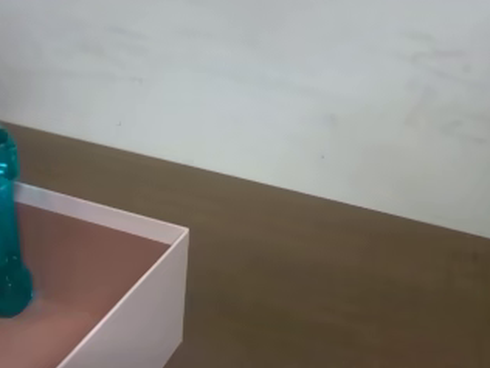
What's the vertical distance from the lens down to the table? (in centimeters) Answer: 25.2 cm
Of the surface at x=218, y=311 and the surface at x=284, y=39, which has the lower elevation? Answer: the surface at x=218, y=311
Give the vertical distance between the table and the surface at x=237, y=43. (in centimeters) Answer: 16.0 cm
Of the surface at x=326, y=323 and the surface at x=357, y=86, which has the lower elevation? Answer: the surface at x=326, y=323
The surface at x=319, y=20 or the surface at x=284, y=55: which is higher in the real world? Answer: the surface at x=319, y=20
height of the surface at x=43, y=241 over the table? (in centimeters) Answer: 5.7 cm
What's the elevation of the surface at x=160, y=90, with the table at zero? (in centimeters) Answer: 8.7 cm
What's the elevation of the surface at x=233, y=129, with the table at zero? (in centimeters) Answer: 6.0 cm
